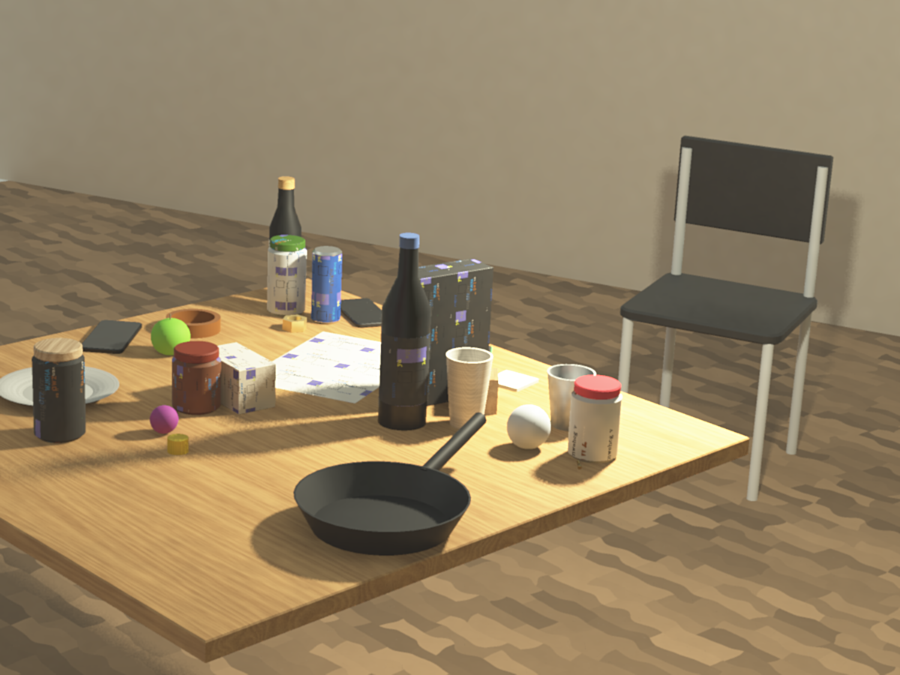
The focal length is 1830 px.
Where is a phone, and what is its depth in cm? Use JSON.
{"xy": [361, 312], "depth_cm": 335.4}
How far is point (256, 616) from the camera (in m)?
2.214
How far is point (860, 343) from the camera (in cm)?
611.3
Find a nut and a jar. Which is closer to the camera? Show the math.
Nut: at (294, 323), depth ≈ 324.5 cm
Jar: at (196, 378), depth ≈ 281.9 cm
Depths: 281.9 < 324.5
Closer to the camera: jar
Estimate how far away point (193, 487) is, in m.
2.578
